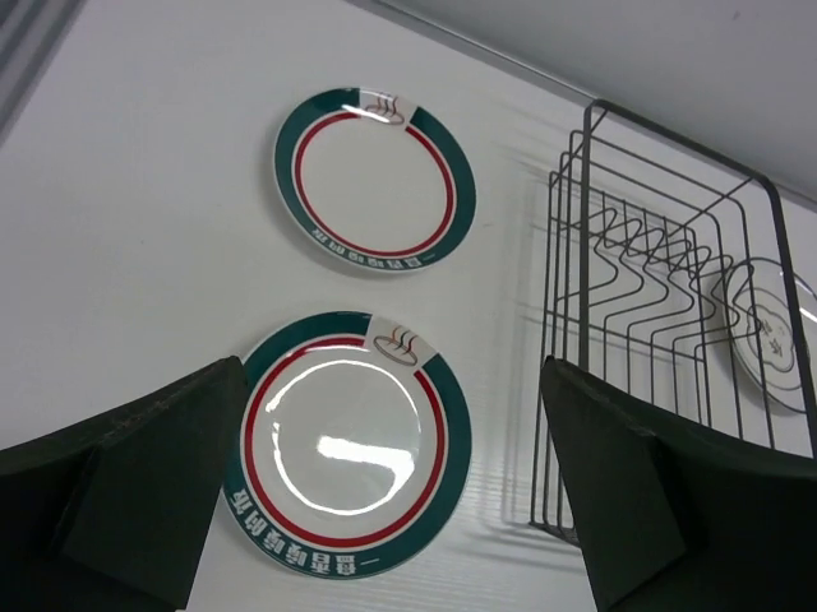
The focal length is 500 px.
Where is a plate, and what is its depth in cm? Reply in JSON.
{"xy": [347, 471], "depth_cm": 38.9}
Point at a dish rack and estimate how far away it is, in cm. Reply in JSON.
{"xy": [656, 216], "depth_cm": 61.4}
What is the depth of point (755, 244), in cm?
68.3
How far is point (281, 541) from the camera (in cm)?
34.7
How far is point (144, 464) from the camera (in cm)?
9.3
